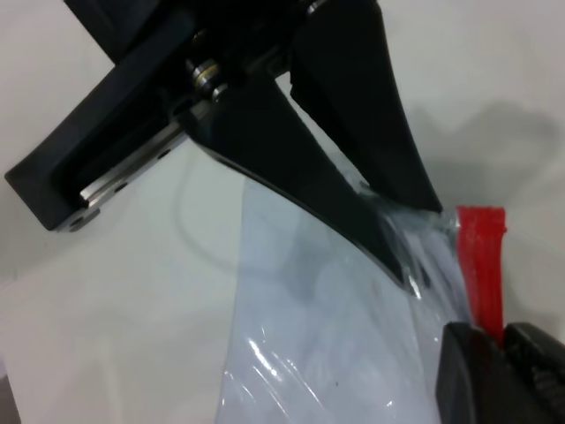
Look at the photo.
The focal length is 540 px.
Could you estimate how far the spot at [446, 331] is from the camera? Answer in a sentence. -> The z-distance from the camera to the spot at [446, 331] is 12.1 cm.
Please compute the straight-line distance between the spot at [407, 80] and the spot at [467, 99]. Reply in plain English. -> Straight-line distance, the spot at [407, 80] to the spot at [467, 99]: 3.7 cm.
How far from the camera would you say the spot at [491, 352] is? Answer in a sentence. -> The camera is separated from the spot at [491, 352] by 10.8 cm.
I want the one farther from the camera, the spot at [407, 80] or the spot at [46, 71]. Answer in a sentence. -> As for the spot at [407, 80] and the spot at [46, 71], the farther away is the spot at [46, 71].
